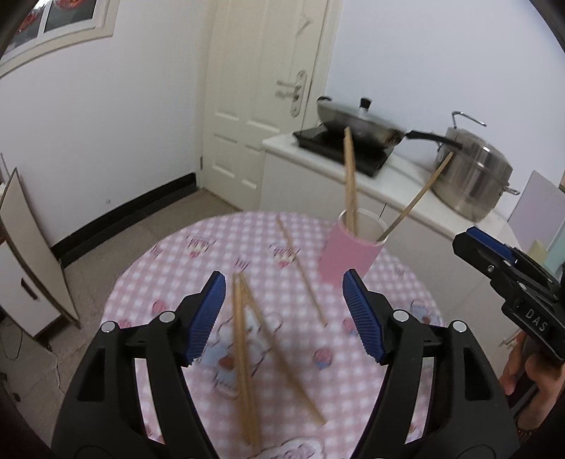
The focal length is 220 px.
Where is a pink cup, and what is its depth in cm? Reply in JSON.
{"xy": [344, 252], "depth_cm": 29.8}
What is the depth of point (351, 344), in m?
0.26
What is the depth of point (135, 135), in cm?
112.5
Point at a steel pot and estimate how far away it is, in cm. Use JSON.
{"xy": [468, 172], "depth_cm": 45.0}
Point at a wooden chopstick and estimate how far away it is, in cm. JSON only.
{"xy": [287, 236], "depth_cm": 41.8}
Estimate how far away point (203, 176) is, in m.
1.71
